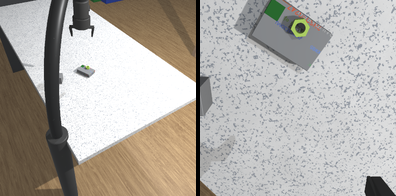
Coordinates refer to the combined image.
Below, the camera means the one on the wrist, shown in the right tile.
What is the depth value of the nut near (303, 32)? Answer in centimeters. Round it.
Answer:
28 cm
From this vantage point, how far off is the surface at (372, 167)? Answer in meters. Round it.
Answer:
0.41 m
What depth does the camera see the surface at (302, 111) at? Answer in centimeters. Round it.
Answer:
36 cm
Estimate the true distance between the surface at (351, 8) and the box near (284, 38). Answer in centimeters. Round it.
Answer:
9 cm
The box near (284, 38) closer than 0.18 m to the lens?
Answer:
No
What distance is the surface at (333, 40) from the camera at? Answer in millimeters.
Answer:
315 mm
